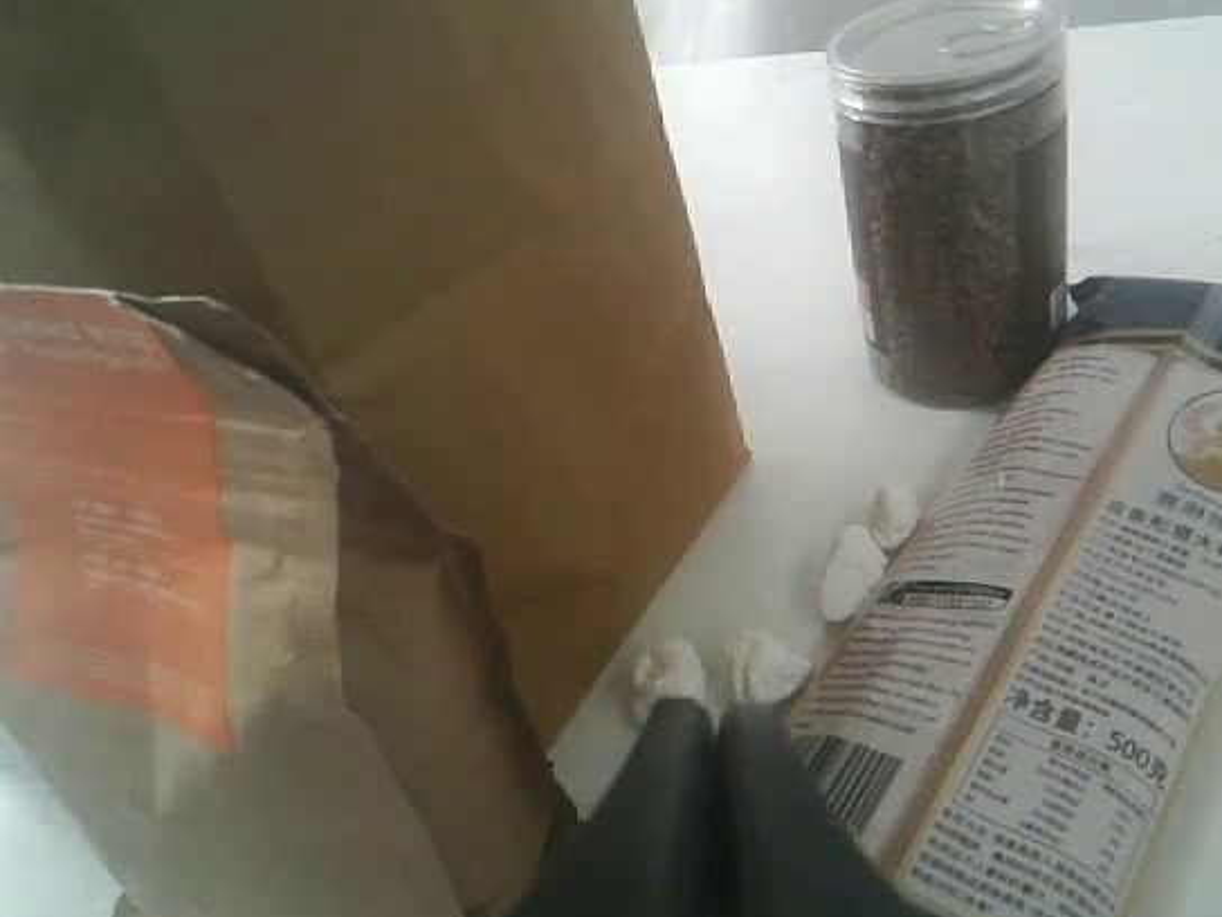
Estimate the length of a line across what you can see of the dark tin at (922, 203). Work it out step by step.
Real size ≈ 7.3 cm
Endpoints: (845, 206), (1067, 199)
Apparent size = √((1067 - 845)² + (206 - 199)²) = 222 px
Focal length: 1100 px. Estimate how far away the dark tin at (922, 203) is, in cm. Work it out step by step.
Depth = focal length · real size / apparent size = 1100 · 7.3 / 222 = 36.2 cm
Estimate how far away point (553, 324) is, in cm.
28.0
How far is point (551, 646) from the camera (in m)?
0.310
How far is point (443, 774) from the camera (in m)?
0.225
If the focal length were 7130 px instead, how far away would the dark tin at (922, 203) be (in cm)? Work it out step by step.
Depth = focal length · real size / apparent size = 7130 · 7.3 / 222 = 234.5 cm
